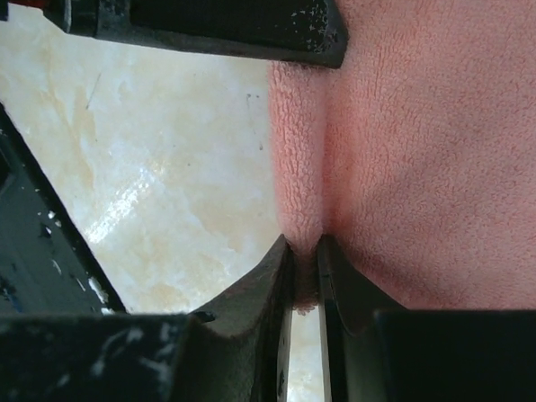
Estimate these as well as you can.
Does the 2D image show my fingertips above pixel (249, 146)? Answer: no
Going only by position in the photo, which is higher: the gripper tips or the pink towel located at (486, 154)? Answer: the pink towel located at (486, 154)
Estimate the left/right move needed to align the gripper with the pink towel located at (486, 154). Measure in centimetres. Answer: right by 5.4 centimetres
